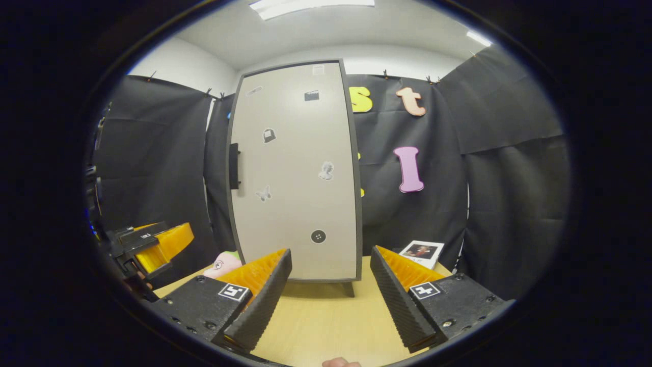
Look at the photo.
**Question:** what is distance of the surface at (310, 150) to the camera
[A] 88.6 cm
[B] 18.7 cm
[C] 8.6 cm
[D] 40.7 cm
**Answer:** D

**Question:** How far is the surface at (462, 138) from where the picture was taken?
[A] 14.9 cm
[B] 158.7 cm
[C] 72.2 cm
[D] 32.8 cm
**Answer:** C

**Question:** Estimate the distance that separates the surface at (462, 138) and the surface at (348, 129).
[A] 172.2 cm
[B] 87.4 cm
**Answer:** B

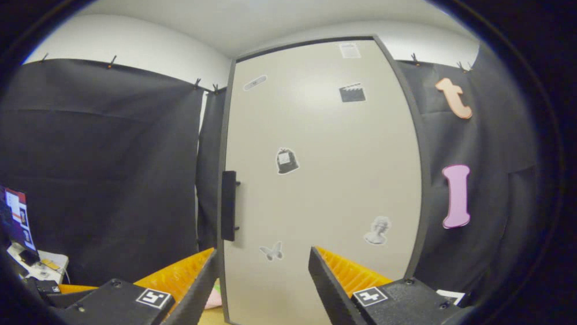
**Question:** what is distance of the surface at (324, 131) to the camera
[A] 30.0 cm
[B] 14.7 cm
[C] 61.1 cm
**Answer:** A

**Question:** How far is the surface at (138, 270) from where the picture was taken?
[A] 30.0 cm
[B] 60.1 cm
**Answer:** B

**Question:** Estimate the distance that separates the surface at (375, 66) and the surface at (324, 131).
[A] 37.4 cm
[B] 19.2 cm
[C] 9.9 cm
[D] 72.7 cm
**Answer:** B

